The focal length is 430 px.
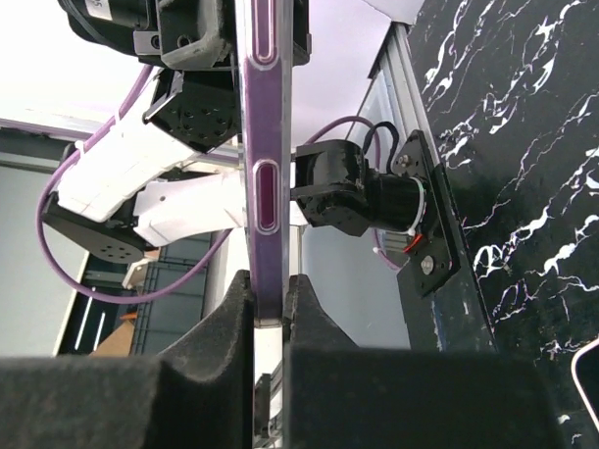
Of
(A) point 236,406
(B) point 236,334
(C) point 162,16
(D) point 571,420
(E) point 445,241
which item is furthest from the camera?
(E) point 445,241

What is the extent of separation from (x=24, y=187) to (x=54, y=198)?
2.996 m

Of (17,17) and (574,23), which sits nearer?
(574,23)

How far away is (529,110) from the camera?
337 mm

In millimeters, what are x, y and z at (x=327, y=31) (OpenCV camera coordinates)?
(43, -289, 640)

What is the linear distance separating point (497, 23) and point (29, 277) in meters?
2.963

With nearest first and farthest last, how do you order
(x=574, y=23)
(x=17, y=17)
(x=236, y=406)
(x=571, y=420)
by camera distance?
(x=236, y=406)
(x=571, y=420)
(x=574, y=23)
(x=17, y=17)

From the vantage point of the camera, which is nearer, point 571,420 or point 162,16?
point 162,16

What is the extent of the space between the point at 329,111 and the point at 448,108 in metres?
0.331

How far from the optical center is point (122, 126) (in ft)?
1.182

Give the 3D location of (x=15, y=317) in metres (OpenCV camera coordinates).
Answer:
(-1.695, 0.553, 2.495)

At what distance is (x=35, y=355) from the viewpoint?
2.464 meters

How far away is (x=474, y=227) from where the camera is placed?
1.257ft

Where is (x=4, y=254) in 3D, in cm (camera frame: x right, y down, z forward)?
(-187.0, 19.0, 265.6)

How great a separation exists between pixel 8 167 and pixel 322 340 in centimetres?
355.9

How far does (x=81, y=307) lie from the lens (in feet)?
8.705

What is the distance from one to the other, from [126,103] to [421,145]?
1.048 feet

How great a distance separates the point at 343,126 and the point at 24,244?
2.720m

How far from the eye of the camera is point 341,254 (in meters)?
0.734

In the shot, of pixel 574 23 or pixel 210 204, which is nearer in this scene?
pixel 574 23

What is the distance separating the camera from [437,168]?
46.8 centimetres

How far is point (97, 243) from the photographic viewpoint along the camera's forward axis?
0.463 meters

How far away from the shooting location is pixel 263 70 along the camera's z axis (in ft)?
0.260
